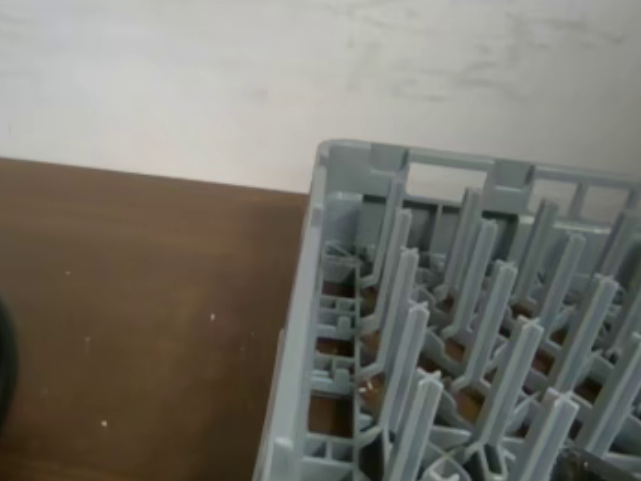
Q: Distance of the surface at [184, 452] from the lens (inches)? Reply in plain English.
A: The camera sees the surface at [184, 452] at a depth of 12.0 inches.
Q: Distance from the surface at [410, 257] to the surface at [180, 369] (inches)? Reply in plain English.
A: A string stretched from the surface at [180, 369] to the surface at [410, 257] would measure 6.1 inches.
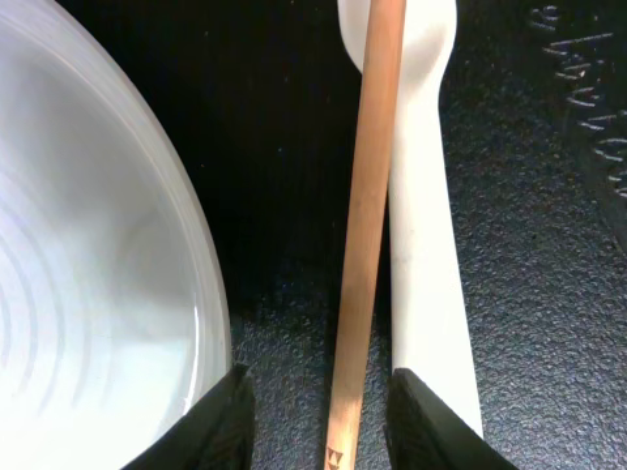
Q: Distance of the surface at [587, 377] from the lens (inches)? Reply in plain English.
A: The camera sees the surface at [587, 377] at a depth of 4.3 inches.
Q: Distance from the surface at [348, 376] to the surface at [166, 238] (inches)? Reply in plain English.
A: A string stretched from the surface at [166, 238] to the surface at [348, 376] would measure 2.2 inches.
